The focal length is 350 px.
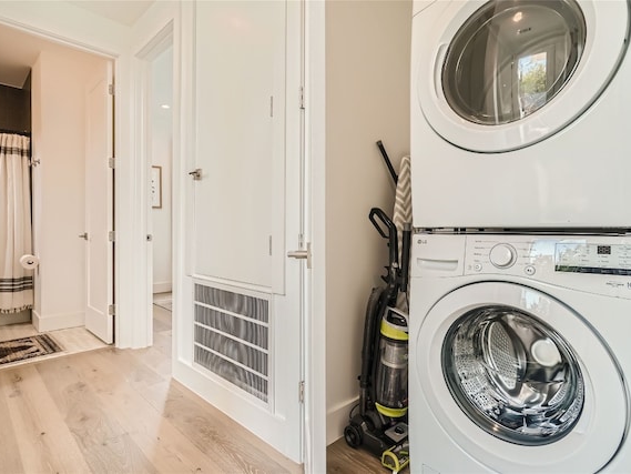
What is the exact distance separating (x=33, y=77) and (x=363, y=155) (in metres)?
3.37

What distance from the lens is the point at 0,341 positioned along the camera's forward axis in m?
2.83

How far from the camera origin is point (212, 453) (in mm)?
1412

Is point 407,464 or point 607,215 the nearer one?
point 607,215

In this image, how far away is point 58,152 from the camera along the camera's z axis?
3130mm

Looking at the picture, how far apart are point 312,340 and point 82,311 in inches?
125

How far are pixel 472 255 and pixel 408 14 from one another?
155 centimetres

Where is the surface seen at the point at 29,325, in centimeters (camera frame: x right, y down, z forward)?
(-266, 83, 330)

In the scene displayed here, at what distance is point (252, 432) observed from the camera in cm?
156

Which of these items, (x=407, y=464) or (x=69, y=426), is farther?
(x=69, y=426)

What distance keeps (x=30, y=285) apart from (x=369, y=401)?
3.44 m

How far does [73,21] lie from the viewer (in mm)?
2453

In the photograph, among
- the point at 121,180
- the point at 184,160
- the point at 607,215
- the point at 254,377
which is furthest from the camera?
the point at 121,180

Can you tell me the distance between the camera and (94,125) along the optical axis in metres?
2.96

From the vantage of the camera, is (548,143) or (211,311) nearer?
(548,143)

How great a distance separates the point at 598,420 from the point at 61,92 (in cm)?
410

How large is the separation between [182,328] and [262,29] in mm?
1638

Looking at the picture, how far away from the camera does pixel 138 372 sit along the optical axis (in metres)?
2.20

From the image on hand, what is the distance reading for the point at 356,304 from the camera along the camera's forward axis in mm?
1634

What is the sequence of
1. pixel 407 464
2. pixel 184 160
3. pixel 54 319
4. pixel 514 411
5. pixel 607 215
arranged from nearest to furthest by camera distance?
1. pixel 607 215
2. pixel 514 411
3. pixel 407 464
4. pixel 184 160
5. pixel 54 319

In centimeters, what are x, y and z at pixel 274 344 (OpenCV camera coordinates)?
(-17, 46, 148)

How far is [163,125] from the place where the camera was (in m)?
4.83

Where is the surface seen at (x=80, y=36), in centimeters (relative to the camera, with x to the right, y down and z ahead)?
(-165, -141, 248)
